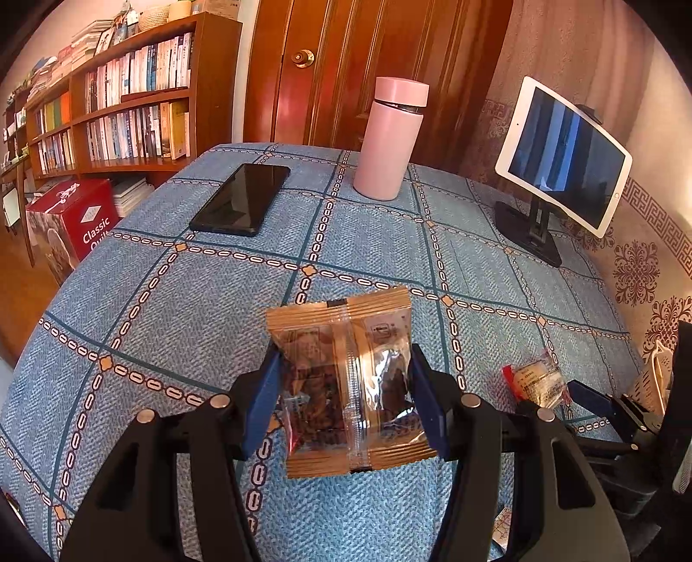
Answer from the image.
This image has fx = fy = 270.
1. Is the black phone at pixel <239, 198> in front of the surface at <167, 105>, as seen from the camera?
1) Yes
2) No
1
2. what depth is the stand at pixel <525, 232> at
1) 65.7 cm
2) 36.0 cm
2
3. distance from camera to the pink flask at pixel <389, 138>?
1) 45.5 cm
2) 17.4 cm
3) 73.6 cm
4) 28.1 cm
4
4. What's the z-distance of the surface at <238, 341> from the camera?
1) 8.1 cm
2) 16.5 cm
2
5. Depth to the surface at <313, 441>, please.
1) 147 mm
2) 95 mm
2
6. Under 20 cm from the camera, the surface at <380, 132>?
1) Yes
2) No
2
